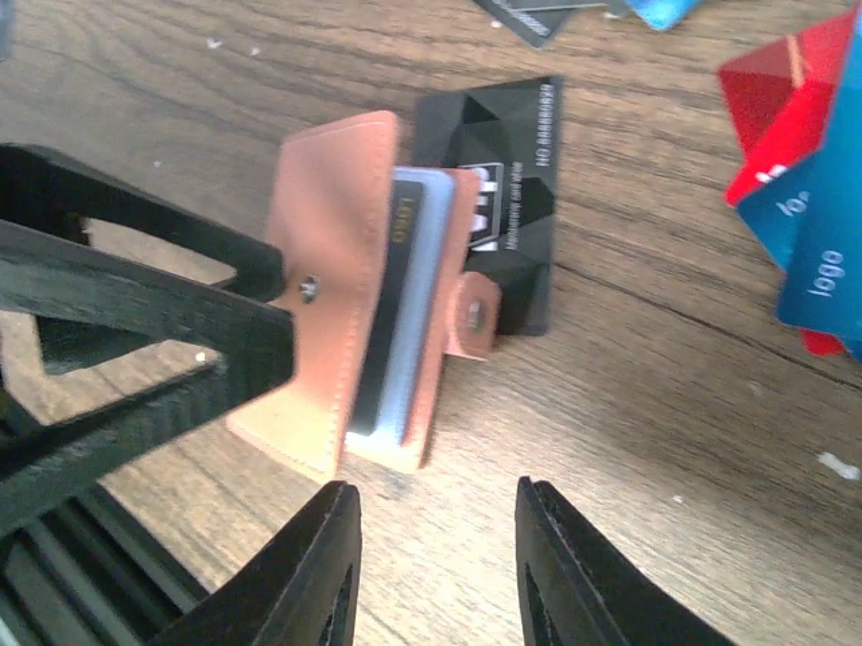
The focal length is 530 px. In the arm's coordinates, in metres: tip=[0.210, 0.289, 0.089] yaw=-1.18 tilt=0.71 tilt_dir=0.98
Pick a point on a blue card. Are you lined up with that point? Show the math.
Blue card: at (822, 295)
Going straight down, the gripper lands at: (542, 464)
Offset right in the picture ≈ 0.074 m
Offset up in the picture ≈ 0.046 m
Picture right, in the arm's axes = (cos(yaw), sin(yaw)) = (cos(-1.18), sin(-1.18)) = (0.381, -0.925)
Picture up, in the arm's axes = (-sin(yaw), cos(yaw)) = (0.925, 0.381)
Move = offset right · picture right + offset up · picture up = 0.074 · (0.381, -0.925) + 0.046 · (0.925, 0.381) = (0.071, -0.051) m
Target = tip + move = (0.210, 0.289) + (0.071, -0.051) = (0.281, 0.238) m
Length of the move = √(0.071² + (-0.051)²) = 0.087 m
Lined up (within 0.02 m)? 0.087 ≥ 0.02, so no
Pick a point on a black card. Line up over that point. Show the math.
Black card: at (499, 131)
Going straight down, the gripper lands at: (542, 464)
Offset right in the picture ≈ -0.010 m
Offset up in the picture ≈ 0.109 m
Picture right, in the arm's axes = (cos(yaw), sin(yaw)) = (cos(-1.18), sin(-1.18)) = (0.381, -0.925)
Picture up, in the arm's axes = (-sin(yaw), cos(yaw)) = (0.925, 0.381)
Move = offset right · picture right + offset up · picture up = -0.010 · (0.381, -0.925) + 0.109 · (0.925, 0.381) = (0.097, 0.051) m
Target = tip + move = (0.210, 0.289) + (0.097, 0.051) = (0.307, 0.340) m
Length of the move = √(0.097² + 0.051²) = 0.110 m
Already lined up (within 0.02 m)? 0.110 ≥ 0.02, so no
